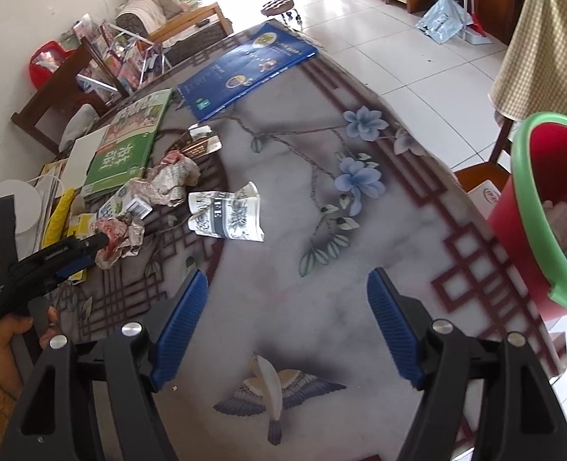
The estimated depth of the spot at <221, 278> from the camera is 11.8 in.
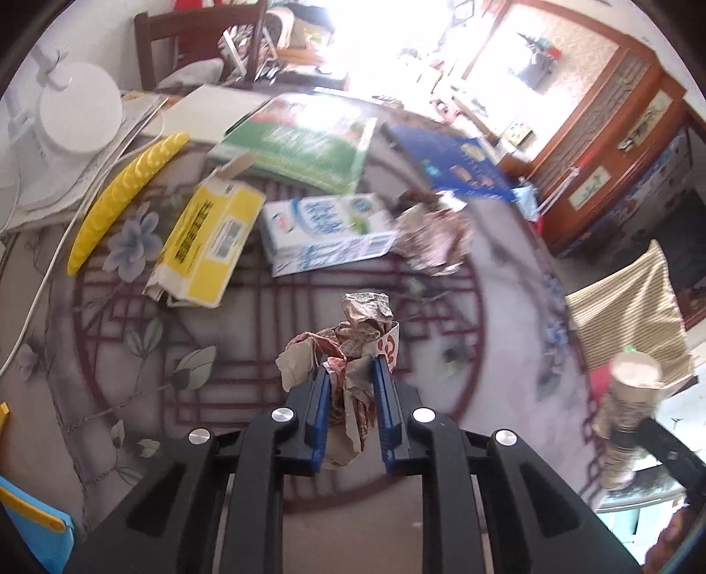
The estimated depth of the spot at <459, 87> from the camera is 99.7 in.
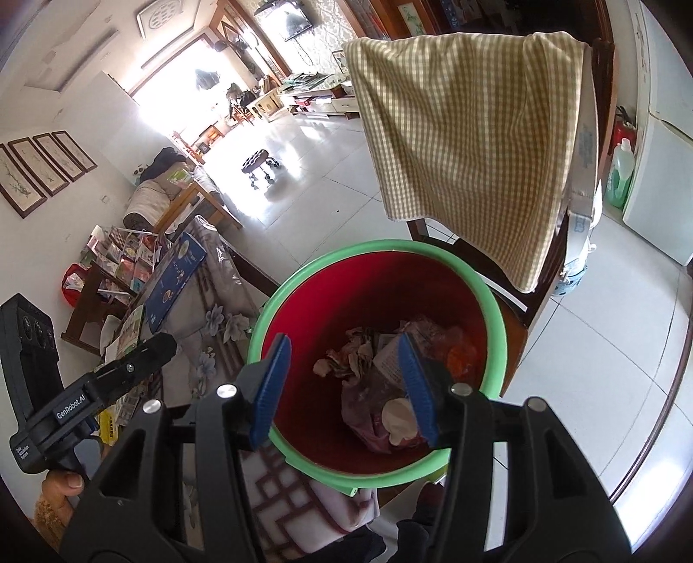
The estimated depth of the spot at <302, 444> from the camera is 8.4 in.
